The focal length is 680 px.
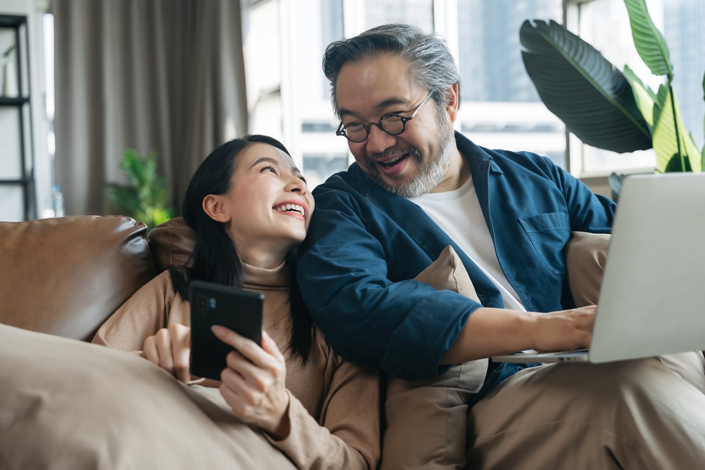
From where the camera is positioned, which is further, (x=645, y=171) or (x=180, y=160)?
(x=180, y=160)

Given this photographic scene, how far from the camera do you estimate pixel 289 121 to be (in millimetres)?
4902

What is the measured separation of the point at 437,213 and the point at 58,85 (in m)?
4.71

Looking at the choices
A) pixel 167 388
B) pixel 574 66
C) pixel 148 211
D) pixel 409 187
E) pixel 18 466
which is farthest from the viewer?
pixel 148 211

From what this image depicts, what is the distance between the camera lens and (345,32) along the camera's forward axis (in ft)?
14.9

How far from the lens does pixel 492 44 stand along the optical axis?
15.6 ft

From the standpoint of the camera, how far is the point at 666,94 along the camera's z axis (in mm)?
2158

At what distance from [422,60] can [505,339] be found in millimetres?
868

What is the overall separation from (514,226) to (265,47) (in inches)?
157

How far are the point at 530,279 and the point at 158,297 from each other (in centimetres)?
86

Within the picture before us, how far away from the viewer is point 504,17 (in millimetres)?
4633

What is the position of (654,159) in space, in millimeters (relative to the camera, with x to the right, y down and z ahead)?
(1382, -344, 3111)

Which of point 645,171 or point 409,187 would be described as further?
point 645,171

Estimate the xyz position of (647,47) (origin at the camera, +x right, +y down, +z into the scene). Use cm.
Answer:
(95, -60, 218)

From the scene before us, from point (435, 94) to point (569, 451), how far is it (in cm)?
101

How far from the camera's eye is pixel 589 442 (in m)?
1.07

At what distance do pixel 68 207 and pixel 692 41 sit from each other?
179 inches

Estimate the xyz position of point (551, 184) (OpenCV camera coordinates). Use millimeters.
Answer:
(518, -132, 1774)

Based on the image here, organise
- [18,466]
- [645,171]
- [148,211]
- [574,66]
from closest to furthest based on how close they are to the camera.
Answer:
[18,466]
[574,66]
[645,171]
[148,211]

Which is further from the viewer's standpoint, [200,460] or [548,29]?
[548,29]

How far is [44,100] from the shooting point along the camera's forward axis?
5598mm

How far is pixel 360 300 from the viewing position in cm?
129

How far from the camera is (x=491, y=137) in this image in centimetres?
474
